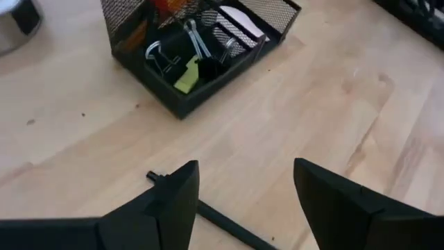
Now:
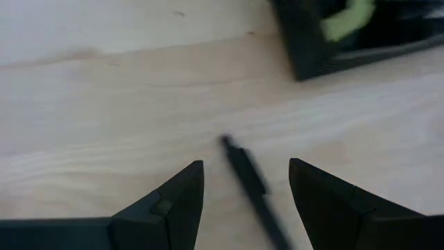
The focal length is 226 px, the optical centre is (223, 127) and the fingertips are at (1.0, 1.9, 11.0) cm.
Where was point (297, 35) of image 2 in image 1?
[166, 97]
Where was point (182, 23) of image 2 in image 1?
[87, 119]
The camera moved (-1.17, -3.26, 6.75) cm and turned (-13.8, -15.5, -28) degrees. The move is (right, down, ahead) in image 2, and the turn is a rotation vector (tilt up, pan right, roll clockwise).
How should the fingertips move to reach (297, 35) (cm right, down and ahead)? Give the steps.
Match in image 1: (166, 97)
Lens distortion: small
With the camera's turn undone = (166, 97) rotated by (13.8, 15.5, 28) degrees = (260, 32)
Parallax in x = 260 − 297 = -37 px
Pixels from centre = 260 − 223 = 37 px
Depth = (focal length × move right − pixels from centre × move ahead) ÷ parallax = (226 × (-1.17) − 37 × 6.75) ÷ (-37) = (-264.42 − 249.75) ÷ (-37) = -514.17 ÷ (-37) = 13.9 cm
Right of the camera = (x − centre x) × depth ÷ focal length = (297 − 223) × 13.9 ÷ 226 = 4.6 cm
Down from the camera = (y − centre y) × depth ÷ focal length = (35 − 127) × 13.9 ÷ 226 = -5.7 cm
From the fingertips = (right, down, depth) − fingertips = (4.6, -5.7, 13.9) − (1.0, 1.9, 11.0) = (3.6, -7.6, 2.9) cm
Between the fingers? no
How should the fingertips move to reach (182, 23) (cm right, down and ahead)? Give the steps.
Match in image 1: (87, 119)
Lens distortion: small
With the camera's turn undone = (87, 119) rotated by (13.8, 15.5, 28) degrees = (183, 21)
Parallax in y = 21 − 23 = -2 px, too small to triangulate
Estimated depth ≈ 13.8 cm
Right of the camera = (x − centre x) × depth ÷ focal length = (182 − 223) × 13.8 ÷ 226 = -2.5 cm
Down from the camera = (y − centre y) × depth ÷ focal length = (23 − 127) × 13.8 ÷ 226 = -6.4 cm
From the fingertips = (right, down, depth) − fingertips = (-2.5, -6.4, 13.8) − (1.0, 1.9, 11.0) = (-3.5, -8.3, 2.8) cm
Between the fingers? no
